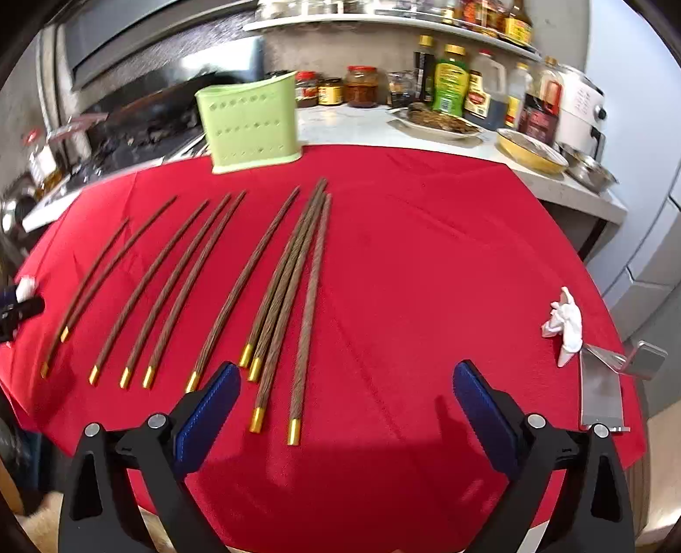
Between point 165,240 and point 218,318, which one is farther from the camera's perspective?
point 165,240

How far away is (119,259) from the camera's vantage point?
0.805 ft

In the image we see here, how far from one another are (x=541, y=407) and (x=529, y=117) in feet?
2.372

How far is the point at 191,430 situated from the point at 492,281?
0.805 feet

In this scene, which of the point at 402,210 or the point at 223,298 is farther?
the point at 402,210

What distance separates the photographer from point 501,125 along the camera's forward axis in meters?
0.608

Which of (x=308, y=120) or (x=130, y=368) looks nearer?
(x=130, y=368)

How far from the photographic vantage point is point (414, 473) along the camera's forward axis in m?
0.120

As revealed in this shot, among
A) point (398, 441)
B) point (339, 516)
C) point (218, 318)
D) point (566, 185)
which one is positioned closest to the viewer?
point (339, 516)

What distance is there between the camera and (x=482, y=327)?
0.187 meters

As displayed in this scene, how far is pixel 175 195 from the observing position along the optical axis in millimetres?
327

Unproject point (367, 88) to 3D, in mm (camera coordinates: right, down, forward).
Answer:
(71, -536, 621)

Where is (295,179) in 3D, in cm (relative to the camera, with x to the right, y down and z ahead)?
(-6.1, -13.0, 33.9)

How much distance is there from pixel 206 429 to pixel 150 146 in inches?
30.94

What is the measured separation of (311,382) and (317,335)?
3.5 cm

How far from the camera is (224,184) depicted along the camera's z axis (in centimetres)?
34.1

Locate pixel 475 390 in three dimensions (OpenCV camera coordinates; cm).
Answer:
(5.2, 4.3, 8.6)

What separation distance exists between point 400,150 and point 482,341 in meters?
0.348

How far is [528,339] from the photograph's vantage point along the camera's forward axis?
177 millimetres

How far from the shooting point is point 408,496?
0.110 meters

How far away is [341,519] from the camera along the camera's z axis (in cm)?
10.2

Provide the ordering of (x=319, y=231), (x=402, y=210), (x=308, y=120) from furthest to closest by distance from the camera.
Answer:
(x=308, y=120), (x=402, y=210), (x=319, y=231)

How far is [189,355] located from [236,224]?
0.510 ft
